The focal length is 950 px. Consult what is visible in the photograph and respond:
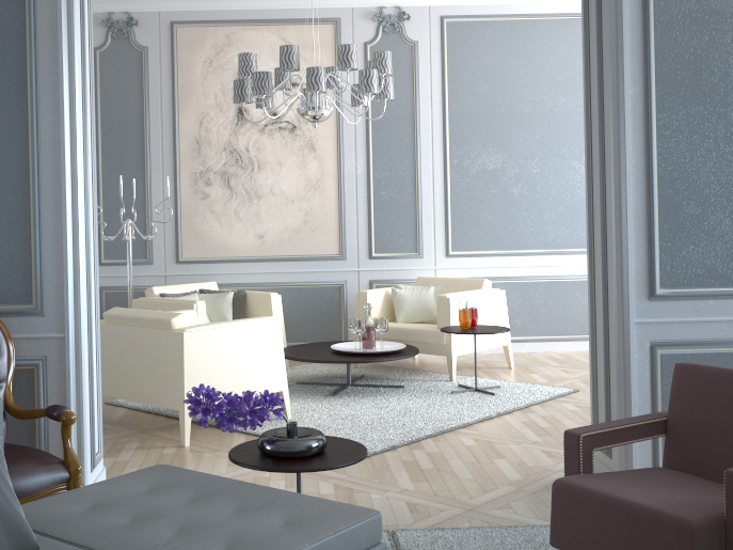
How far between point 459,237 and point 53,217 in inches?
168

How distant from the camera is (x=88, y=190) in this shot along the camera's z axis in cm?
356

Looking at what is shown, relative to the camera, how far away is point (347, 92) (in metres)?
7.15

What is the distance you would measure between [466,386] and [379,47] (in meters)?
2.76

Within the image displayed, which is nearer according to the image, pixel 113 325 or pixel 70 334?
pixel 70 334

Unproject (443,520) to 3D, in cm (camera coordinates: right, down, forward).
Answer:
(27, 87, 344)

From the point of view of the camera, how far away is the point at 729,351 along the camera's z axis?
3729 millimetres

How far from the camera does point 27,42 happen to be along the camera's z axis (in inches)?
134

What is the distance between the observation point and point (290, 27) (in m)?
7.08

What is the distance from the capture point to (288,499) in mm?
2449

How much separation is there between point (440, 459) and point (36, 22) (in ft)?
8.17

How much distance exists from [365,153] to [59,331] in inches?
159

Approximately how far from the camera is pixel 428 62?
7.19 meters

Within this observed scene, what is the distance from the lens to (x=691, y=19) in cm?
363

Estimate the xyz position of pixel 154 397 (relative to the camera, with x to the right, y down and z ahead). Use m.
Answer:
(-1.05, 0.61, 4.68)

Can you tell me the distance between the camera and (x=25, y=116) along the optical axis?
11.3 feet

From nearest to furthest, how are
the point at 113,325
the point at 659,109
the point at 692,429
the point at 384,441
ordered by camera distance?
1. the point at 692,429
2. the point at 659,109
3. the point at 384,441
4. the point at 113,325

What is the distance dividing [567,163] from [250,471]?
4.18 meters

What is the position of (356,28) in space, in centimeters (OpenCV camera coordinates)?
(-7, -188, 712)

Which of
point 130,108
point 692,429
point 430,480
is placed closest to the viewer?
point 692,429

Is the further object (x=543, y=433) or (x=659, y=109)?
(x=543, y=433)

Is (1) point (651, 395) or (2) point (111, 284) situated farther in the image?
(2) point (111, 284)

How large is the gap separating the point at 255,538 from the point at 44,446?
1.65m
